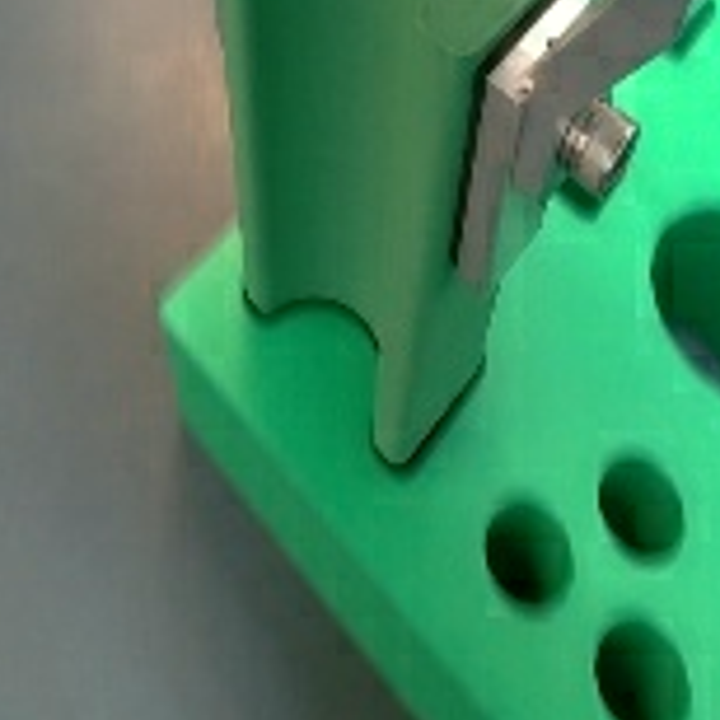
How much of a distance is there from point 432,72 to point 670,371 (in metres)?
0.127

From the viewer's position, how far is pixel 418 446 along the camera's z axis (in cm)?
18.5

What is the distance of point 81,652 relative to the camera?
209 mm

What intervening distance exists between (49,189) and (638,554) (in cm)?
22.2

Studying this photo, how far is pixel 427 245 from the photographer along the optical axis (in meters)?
0.129

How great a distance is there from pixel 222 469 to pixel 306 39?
0.122 meters

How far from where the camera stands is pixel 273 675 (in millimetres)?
212

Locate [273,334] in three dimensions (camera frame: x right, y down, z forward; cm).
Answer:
(-2.3, -0.5, 19.7)

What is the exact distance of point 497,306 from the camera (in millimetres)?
206

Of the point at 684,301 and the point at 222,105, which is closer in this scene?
the point at 684,301

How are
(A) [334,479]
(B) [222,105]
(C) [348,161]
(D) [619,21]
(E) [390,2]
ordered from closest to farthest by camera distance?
(D) [619,21] < (E) [390,2] < (C) [348,161] < (A) [334,479] < (B) [222,105]

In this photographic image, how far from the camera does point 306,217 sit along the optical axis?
0.566 feet

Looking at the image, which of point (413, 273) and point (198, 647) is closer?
point (413, 273)

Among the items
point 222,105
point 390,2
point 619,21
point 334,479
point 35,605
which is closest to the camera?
point 619,21

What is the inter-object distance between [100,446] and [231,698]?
0.073 m

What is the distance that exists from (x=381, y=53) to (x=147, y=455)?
5.42 inches

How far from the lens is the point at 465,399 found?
0.194 metres

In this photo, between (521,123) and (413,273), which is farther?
(413,273)

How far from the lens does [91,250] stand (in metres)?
0.260

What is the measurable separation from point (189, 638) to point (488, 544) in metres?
0.088

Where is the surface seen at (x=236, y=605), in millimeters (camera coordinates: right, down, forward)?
(-37, 54, 218)

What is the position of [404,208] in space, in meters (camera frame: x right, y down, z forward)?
(0.008, -0.020, 0.128)

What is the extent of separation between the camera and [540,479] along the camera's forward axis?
0.615ft
